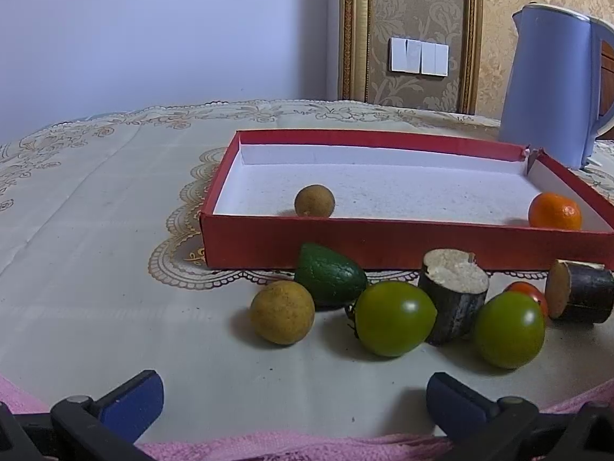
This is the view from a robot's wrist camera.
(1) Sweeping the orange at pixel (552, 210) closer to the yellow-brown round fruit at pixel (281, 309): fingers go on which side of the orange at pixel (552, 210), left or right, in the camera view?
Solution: right
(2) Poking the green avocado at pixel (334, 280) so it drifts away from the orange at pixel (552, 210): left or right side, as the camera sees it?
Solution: right
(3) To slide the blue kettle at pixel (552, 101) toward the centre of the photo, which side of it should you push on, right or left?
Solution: right
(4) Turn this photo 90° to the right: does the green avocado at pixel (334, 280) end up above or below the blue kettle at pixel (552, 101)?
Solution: above
